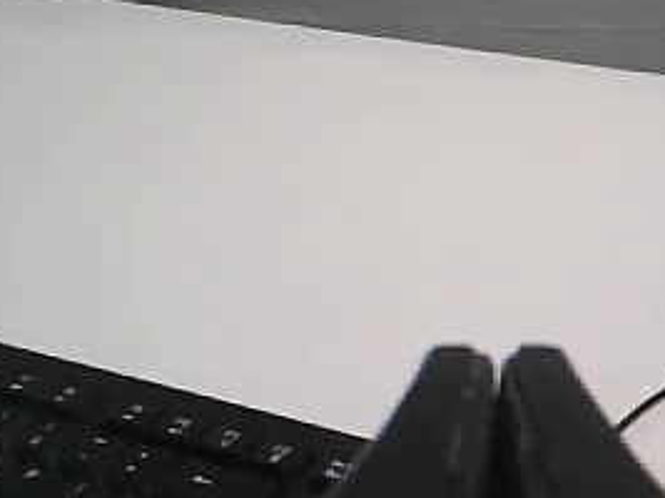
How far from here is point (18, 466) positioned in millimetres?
409

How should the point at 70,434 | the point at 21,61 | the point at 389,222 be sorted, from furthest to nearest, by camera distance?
1. the point at 21,61
2. the point at 389,222
3. the point at 70,434

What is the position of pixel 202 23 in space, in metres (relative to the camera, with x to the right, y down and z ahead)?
(-0.087, -0.152, 0.832)

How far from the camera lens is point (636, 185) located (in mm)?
588

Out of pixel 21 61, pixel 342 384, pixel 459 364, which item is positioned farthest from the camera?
pixel 21 61

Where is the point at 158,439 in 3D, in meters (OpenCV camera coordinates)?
(-0.055, 0.061, 0.415)

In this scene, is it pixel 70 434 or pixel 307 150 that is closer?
pixel 70 434

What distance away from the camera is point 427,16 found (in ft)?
3.235

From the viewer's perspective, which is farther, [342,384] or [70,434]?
[342,384]

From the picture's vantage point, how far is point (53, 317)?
52.7 centimetres

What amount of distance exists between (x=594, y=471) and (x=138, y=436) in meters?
0.341

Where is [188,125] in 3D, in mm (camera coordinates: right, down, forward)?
(-79, -68, 686)

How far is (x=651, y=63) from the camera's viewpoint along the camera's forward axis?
942 millimetres

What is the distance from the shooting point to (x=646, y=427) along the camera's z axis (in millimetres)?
432

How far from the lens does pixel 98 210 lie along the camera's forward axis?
0.606m

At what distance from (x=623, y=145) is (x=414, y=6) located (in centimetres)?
39.4

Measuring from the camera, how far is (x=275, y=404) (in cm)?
46.3

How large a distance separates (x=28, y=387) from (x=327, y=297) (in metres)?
0.131

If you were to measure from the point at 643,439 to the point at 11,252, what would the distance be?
0.300 metres

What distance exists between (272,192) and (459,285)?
127 millimetres

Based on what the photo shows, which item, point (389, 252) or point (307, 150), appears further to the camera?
point (307, 150)

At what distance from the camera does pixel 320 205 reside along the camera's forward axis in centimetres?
59.4

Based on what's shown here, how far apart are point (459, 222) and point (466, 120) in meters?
0.115
